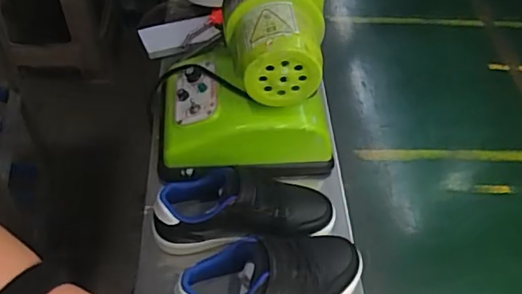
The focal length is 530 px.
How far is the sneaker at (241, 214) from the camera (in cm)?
64.2
